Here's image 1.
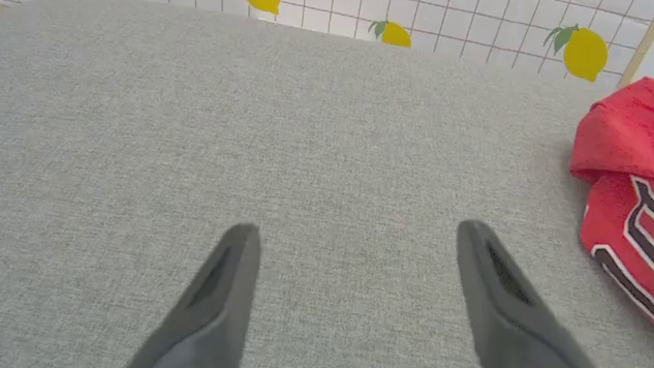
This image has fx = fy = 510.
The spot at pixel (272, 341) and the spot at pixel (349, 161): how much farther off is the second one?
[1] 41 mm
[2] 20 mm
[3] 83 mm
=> [3] 83 mm
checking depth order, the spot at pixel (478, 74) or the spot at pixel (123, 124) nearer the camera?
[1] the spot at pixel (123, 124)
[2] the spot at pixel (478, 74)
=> [1] the spot at pixel (123, 124)
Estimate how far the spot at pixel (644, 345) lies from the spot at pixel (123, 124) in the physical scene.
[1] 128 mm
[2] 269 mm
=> [2] 269 mm
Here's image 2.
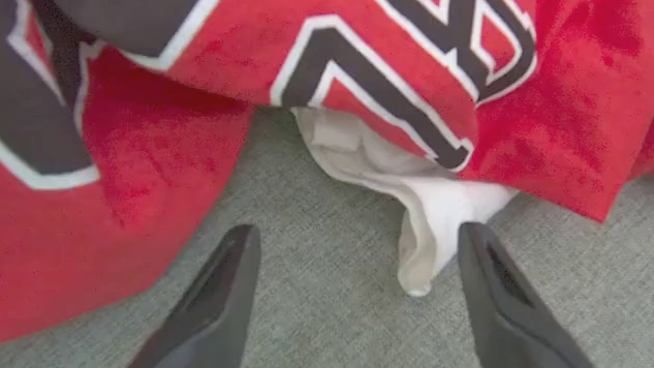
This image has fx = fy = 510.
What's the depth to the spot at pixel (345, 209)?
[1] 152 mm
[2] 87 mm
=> [1] 152 mm
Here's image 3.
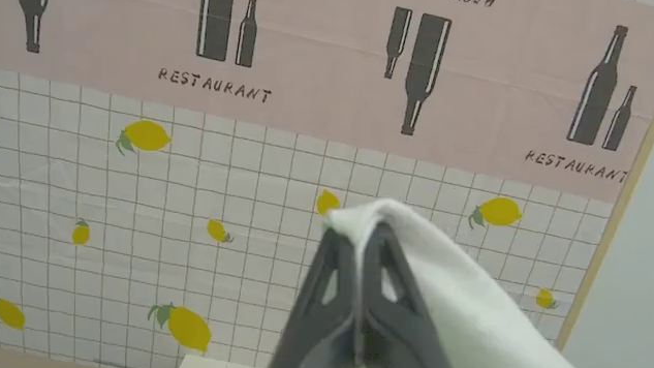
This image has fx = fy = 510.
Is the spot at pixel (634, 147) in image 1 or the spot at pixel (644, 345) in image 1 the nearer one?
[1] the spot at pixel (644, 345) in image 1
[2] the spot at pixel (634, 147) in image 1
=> [1] the spot at pixel (644, 345) in image 1
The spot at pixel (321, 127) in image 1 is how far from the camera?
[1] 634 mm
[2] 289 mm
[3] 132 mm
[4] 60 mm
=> [2] 289 mm
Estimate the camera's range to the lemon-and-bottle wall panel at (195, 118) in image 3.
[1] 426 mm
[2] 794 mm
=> [2] 794 mm
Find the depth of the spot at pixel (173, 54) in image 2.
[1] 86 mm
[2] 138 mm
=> [1] 86 mm
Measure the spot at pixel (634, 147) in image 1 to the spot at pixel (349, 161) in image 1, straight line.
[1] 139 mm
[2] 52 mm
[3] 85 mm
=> [1] 139 mm
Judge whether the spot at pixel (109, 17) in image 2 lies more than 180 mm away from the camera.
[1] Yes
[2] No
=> [2] No
